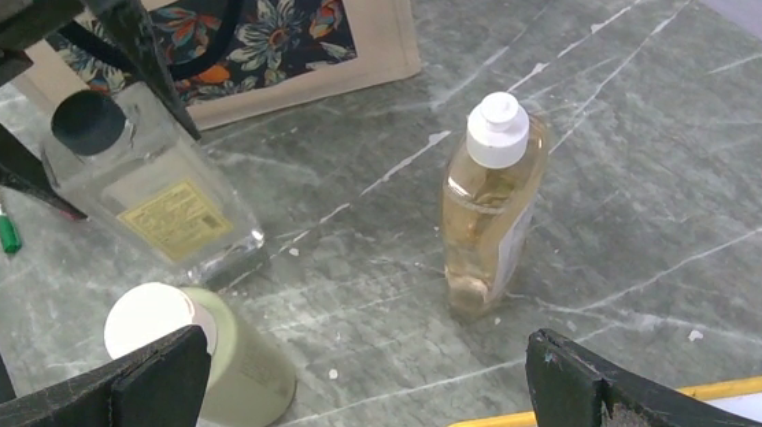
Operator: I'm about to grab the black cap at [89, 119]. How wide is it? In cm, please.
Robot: Just about 3.4 centimeters.
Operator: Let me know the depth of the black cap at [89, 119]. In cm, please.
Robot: Around 28.3 centimeters.
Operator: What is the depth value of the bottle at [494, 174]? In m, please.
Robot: Roughly 0.277 meters from the viewpoint.
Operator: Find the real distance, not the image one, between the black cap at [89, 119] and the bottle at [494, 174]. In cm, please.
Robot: About 21.5 centimeters apart.
